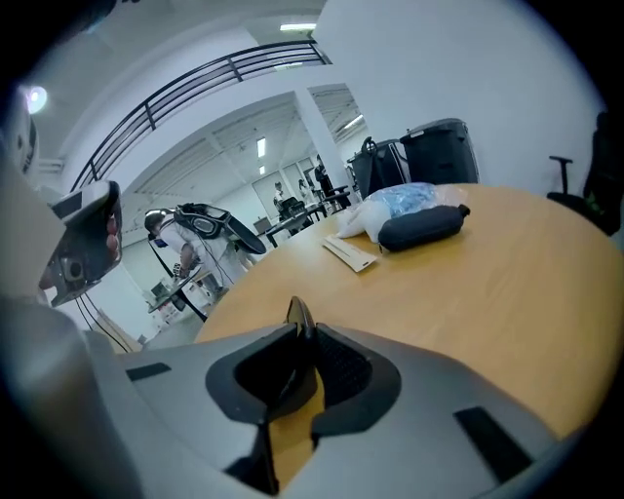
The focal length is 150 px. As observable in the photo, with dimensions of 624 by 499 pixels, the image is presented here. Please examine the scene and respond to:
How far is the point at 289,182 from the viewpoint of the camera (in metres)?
4.688

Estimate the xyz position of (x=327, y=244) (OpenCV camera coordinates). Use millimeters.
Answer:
(44, -15, 409)

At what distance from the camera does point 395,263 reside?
0.228 metres

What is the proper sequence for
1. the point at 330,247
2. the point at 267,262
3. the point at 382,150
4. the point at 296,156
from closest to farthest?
the point at 330,247
the point at 267,262
the point at 382,150
the point at 296,156

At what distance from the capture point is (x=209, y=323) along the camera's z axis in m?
0.305

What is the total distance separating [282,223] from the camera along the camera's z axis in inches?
90.23

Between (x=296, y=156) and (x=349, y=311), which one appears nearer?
(x=349, y=311)

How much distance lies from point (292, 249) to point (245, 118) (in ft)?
9.248

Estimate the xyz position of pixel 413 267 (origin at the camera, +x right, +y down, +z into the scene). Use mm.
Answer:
(159, 28, 201)

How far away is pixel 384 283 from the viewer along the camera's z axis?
8.03 inches

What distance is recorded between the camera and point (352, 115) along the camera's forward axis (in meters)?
3.367

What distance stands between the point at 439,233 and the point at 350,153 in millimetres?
5734

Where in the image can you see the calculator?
(299, 315)

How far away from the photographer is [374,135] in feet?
6.169

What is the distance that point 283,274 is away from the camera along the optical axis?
373mm

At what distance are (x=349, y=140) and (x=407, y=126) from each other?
3881 mm

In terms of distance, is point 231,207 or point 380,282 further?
point 231,207

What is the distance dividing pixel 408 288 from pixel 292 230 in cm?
240.0
